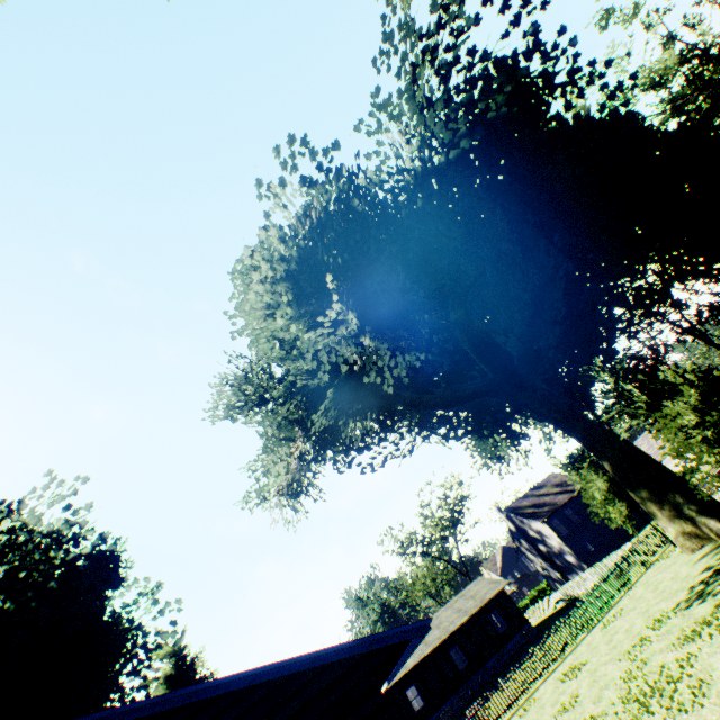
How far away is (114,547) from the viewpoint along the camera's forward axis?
47.3 feet

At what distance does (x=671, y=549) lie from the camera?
23.1 metres

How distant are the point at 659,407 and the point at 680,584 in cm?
1066

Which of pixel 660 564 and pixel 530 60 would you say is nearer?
pixel 530 60

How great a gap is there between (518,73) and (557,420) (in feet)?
62.9

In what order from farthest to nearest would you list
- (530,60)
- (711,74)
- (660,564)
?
(711,74) > (660,564) > (530,60)

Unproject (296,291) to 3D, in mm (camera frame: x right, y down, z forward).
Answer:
(-3029, -3244, 17156)

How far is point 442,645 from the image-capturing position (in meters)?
33.2

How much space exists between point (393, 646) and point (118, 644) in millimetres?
14216

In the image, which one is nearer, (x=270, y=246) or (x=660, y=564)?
(x=270, y=246)

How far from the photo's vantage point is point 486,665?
32.1 m

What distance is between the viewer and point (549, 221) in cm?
1920

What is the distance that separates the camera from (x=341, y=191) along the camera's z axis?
24422 mm

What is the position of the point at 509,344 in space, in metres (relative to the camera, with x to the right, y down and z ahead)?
(9.39, -0.96, 22.67)

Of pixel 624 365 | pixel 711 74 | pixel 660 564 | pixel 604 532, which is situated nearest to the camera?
pixel 624 365

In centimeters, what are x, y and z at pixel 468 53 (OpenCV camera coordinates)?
(414, -1168, 1372)

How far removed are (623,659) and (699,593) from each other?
3.99 m

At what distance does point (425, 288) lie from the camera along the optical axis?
74.3 feet

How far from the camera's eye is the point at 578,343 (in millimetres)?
19891

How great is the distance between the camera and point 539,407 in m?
24.2

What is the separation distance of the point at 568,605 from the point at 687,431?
3319 centimetres

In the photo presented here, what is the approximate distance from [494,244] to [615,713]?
19720mm

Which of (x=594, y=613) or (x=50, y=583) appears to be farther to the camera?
(x=594, y=613)
